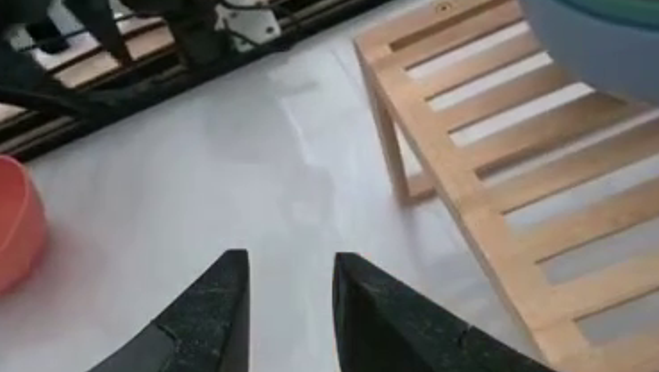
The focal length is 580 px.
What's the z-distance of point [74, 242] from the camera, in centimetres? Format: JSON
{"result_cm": 56.1}
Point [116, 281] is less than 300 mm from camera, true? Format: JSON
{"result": false}
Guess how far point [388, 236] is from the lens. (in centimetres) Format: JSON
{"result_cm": 49.4}
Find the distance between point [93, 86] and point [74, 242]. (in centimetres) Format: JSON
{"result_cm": 21.8}
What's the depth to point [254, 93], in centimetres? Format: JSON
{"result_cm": 63.1}
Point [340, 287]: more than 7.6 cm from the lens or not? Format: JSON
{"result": true}
